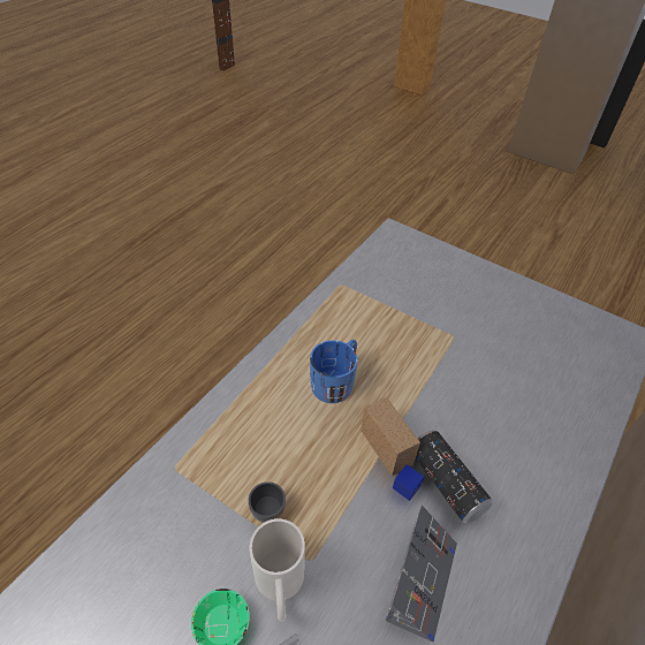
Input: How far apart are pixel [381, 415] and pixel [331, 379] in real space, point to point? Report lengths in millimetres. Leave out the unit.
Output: 100
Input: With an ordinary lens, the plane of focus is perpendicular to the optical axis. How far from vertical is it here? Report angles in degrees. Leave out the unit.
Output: 48
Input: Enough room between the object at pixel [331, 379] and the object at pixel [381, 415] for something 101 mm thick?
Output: No
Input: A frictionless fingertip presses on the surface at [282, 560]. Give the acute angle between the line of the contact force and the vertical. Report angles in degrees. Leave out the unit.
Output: 0
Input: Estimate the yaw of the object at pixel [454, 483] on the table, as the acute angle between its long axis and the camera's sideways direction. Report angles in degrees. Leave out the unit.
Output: 61
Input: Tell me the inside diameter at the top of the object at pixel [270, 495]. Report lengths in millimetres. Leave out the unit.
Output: 47
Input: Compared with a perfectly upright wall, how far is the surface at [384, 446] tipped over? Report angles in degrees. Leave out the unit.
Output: 1
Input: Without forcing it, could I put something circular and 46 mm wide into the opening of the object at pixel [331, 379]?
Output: Yes
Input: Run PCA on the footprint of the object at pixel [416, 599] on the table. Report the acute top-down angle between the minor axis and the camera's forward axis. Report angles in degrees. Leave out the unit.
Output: 68
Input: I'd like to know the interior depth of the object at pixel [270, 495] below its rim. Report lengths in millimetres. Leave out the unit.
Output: 31
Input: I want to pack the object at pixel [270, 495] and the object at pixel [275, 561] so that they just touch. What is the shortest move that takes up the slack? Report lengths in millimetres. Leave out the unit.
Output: 30
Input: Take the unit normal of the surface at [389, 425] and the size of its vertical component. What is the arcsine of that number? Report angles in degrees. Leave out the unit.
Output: 90
